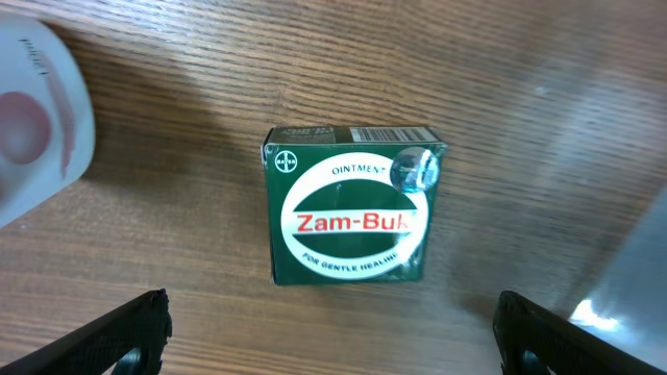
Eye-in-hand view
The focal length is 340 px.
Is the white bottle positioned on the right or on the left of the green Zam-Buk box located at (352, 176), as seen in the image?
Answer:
left
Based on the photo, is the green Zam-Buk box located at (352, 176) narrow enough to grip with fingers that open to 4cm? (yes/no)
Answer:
no
